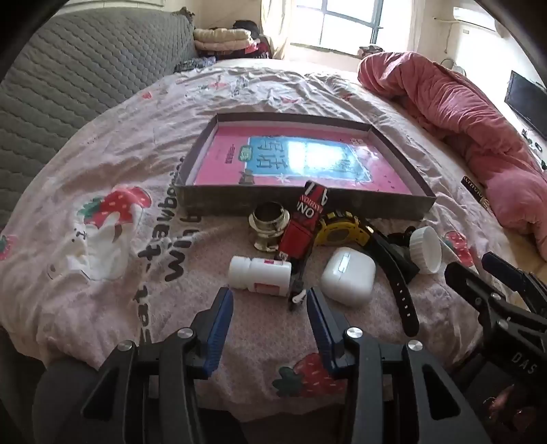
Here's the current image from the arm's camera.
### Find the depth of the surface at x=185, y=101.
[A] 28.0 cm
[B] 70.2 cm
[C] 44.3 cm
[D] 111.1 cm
[C] 44.3 cm

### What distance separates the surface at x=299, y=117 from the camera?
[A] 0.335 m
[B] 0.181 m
[A] 0.335 m

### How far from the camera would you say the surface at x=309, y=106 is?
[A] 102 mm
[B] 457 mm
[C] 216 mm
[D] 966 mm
[B] 457 mm

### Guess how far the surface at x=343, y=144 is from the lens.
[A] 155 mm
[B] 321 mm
[B] 321 mm

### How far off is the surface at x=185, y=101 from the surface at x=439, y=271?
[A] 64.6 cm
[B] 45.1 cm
[A] 64.6 cm

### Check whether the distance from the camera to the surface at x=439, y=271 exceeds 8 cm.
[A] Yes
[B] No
[A] Yes

